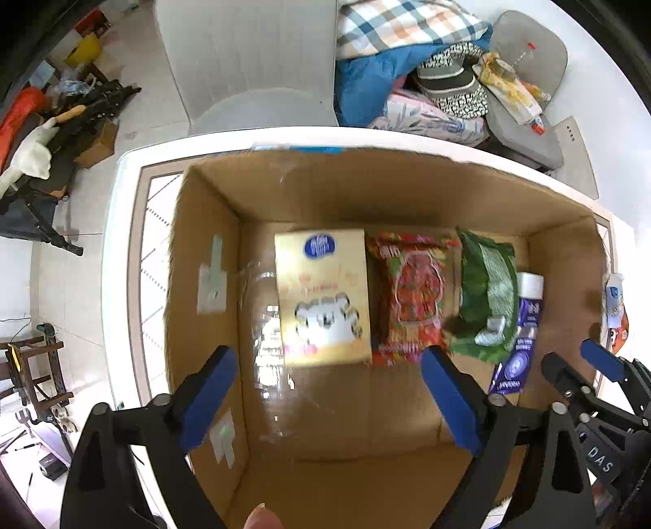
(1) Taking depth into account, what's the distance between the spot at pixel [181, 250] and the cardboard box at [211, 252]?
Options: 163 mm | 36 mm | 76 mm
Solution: 36 mm
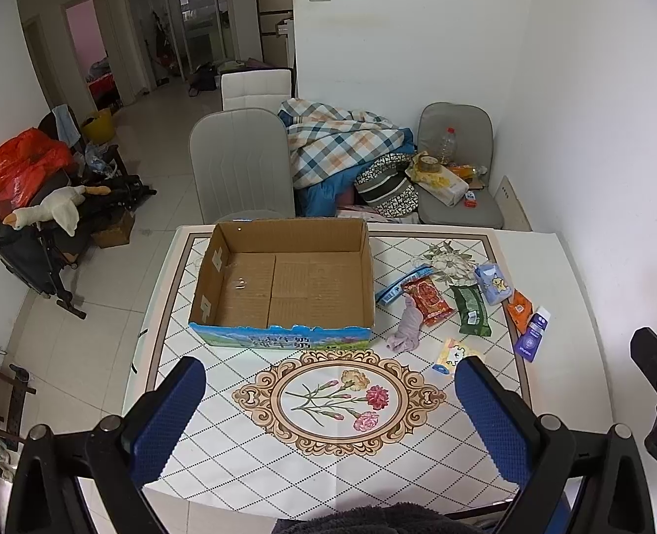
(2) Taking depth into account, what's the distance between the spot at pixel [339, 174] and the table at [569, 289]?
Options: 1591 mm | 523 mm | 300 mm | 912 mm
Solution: 912 mm
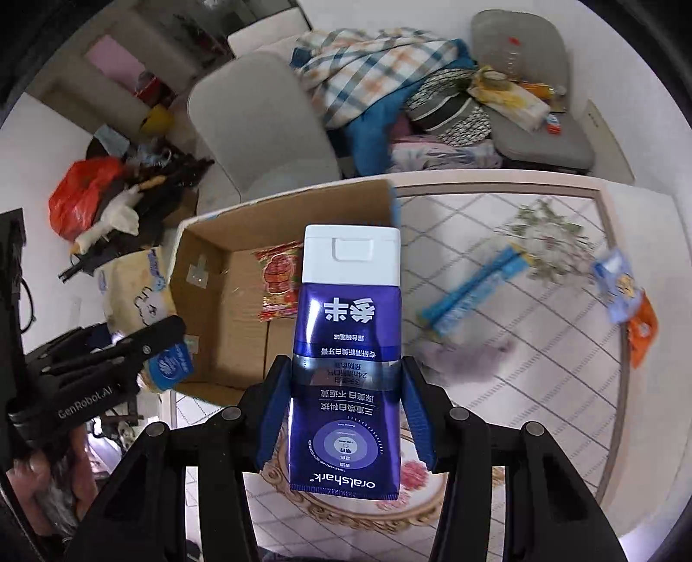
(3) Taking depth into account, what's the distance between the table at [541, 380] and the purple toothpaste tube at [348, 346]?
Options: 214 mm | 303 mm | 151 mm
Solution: 303 mm
